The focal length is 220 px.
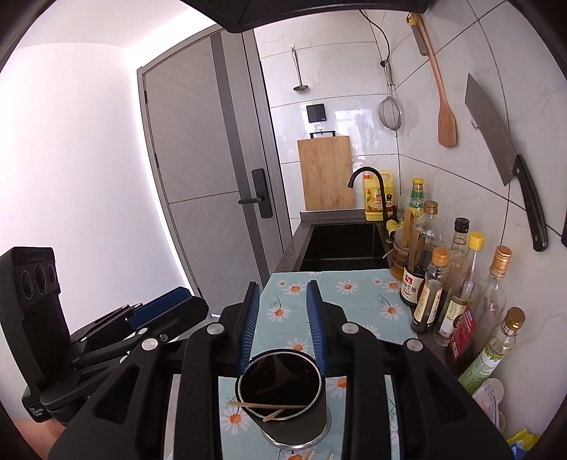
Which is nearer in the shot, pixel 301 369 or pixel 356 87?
pixel 301 369

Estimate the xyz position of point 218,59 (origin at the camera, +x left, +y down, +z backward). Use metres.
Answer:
(0.357, -0.987, -0.892)

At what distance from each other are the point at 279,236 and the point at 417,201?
836mm

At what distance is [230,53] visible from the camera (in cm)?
86.1

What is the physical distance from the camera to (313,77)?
32.69 inches

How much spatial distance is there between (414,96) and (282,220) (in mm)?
910

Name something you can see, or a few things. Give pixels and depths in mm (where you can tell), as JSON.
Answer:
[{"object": "daisy-print blue cloth", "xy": [358, 304], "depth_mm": 517}, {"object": "dark cylindrical utensil cup", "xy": [281, 393]}]

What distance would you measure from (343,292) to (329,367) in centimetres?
54.4

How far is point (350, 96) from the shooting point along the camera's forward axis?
0.83 metres

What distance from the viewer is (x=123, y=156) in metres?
1.09

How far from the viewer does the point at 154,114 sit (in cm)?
111.9

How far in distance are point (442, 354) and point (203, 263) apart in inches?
60.28

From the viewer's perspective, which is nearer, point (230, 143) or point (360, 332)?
point (360, 332)

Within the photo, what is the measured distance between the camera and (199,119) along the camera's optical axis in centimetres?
108.5

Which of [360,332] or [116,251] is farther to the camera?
[116,251]

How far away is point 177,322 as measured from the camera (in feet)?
0.40

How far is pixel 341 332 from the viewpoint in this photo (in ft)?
0.25

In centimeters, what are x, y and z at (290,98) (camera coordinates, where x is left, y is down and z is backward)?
(-4.5, -66.4, -90.6)
